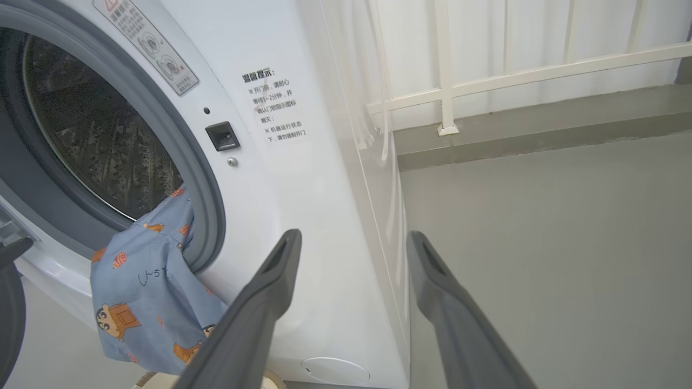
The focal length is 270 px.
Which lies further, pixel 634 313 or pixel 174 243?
pixel 634 313

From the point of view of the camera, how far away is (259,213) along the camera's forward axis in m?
0.23

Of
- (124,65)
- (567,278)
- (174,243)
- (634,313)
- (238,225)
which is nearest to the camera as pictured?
(124,65)

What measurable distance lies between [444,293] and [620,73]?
102.2 cm

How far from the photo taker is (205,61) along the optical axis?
0.15m

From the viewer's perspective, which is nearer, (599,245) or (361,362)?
(361,362)

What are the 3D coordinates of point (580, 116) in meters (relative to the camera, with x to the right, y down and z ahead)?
(0.629, -0.208, 0.695)

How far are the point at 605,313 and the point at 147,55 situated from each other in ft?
2.07

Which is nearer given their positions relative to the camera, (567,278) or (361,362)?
(361,362)

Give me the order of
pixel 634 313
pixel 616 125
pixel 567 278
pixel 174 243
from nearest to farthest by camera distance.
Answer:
pixel 174 243, pixel 634 313, pixel 567 278, pixel 616 125

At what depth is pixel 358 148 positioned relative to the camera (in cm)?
20.0

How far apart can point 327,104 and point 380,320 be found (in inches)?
8.49

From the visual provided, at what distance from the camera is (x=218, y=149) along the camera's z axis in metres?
0.20

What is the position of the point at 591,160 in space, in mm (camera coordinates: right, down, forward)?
(609, -81, 642)

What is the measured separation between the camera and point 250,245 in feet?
0.84

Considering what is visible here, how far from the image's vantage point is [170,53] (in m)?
0.17

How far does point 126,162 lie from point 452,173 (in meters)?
0.76

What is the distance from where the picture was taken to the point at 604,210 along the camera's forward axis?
52.3 centimetres

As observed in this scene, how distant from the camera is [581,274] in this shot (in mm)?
441

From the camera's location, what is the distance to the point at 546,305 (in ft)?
1.38

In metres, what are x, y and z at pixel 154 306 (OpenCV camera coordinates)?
(-0.226, 0.132, 0.303)

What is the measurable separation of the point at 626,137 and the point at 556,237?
0.42 metres

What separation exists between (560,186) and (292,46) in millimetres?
710
